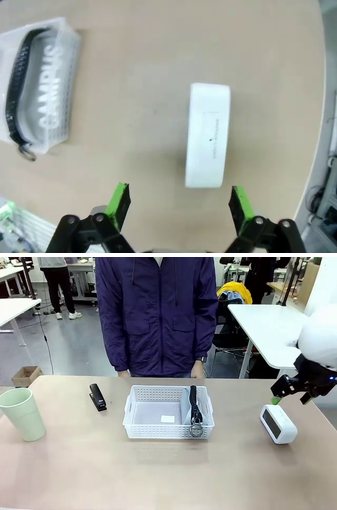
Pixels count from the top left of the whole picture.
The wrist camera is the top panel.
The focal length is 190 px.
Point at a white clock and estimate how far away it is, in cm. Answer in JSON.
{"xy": [208, 134], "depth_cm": 23.3}
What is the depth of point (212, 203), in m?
0.307
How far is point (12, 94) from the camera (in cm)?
21.8
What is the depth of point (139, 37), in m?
0.286
